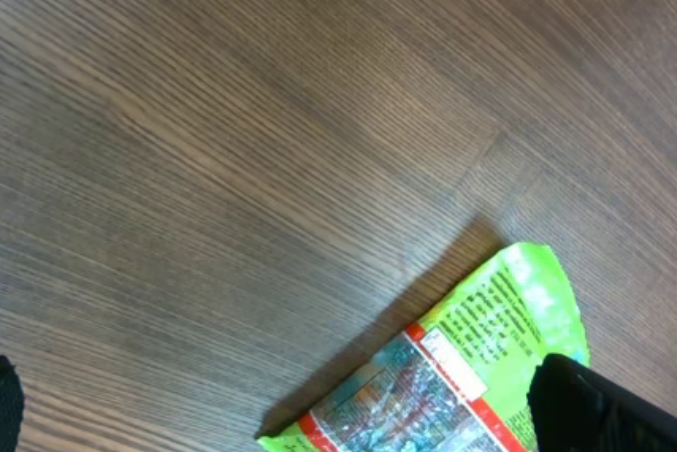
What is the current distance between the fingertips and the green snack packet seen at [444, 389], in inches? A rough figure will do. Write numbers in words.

Eight inches

